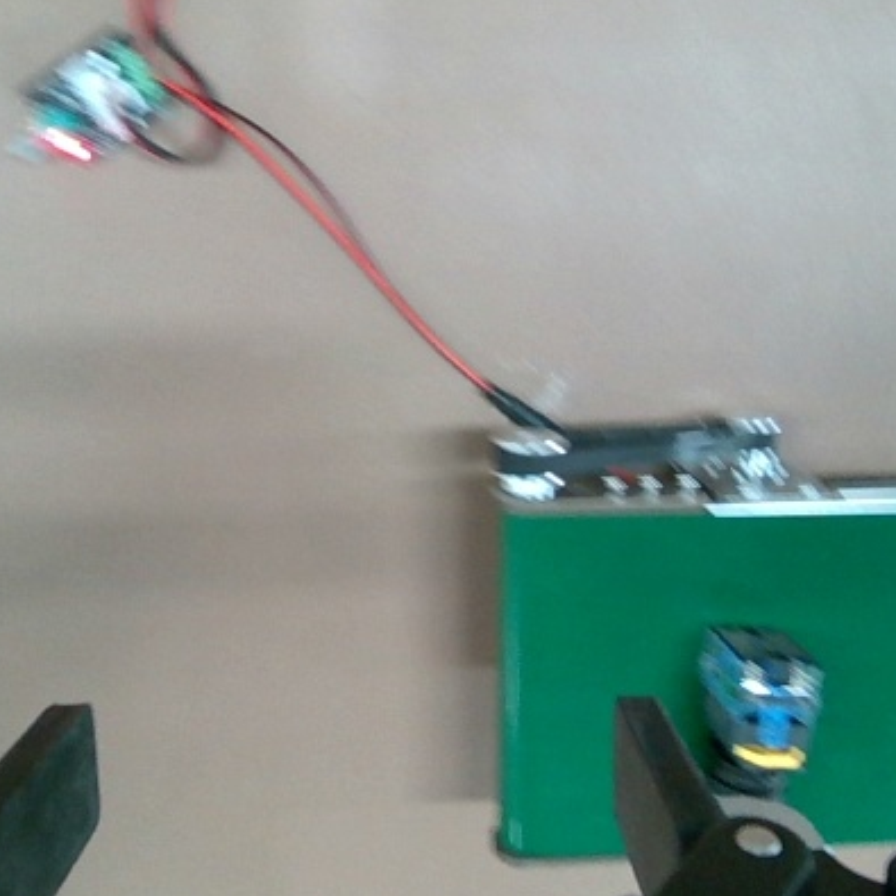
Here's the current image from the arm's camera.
Q: What's the end-to-end length of the green-capped button, in cm?
A: about 6.8 centimeters
Q: I'd like to know the width of the green-capped button. Give it in cm.
A: about 4.3 centimeters
Q: Give the depth of the green-capped button relative to the camera. Give it in cm.
A: about 33.2 centimeters
